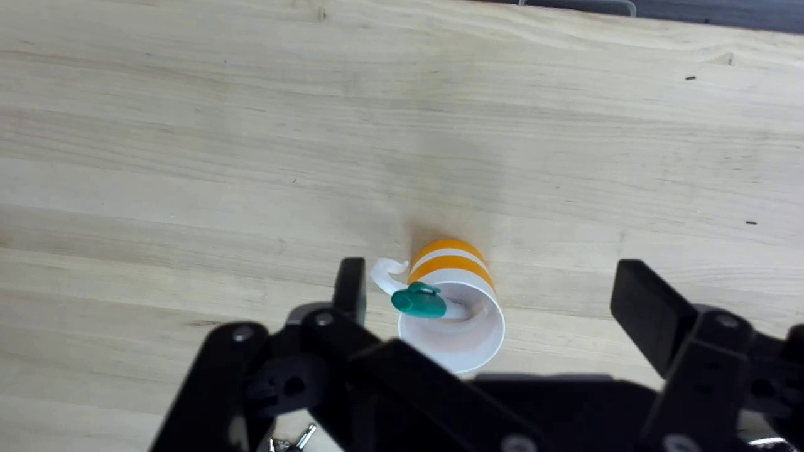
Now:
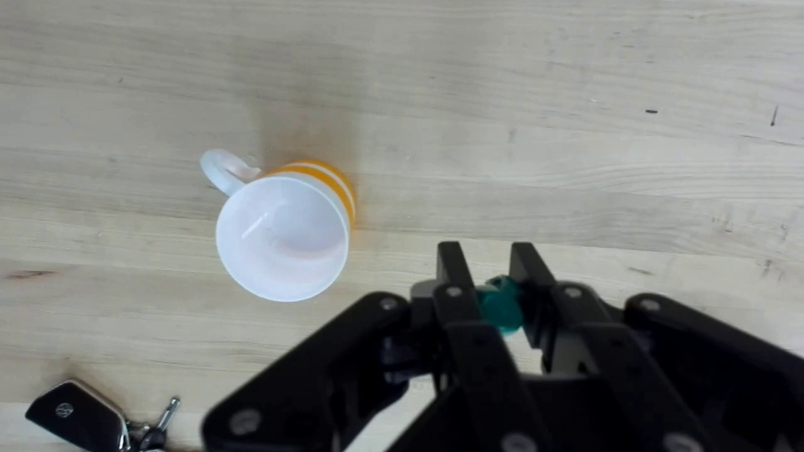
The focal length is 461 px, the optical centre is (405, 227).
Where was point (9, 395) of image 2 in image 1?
hidden
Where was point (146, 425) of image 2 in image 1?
[286, 443]
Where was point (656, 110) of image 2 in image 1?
[755, 222]
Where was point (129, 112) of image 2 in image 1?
[299, 205]
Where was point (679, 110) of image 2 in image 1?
[777, 223]
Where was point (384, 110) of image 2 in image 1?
[512, 212]
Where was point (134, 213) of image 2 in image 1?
[294, 282]
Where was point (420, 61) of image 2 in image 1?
[548, 175]
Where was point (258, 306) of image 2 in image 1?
hidden
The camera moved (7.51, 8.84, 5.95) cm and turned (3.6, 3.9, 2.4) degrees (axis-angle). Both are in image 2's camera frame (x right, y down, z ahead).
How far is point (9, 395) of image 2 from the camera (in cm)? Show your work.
In image 1: hidden, so can't triangulate
Depth by eye ≈ 38.1 cm
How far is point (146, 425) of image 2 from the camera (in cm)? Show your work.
In image 1: (286, 443)
Lens distortion: small
With the camera's turn undone = (286, 443) rotated by (-3.6, -3.9, -2.4) degrees = (258, 490)
Disparity in x = 258 - 146 = 112 px
Pixels from centre = 258 - 405 = -147 px
Depth = (focal length · move right - pixels from centre · move ahead) / disparity = (461 · 7.51 - (-147) · 5.95) / 112 = (3462.11 - (-874.65)) / 112 = 4336.76 / 112 = 38.7 cm
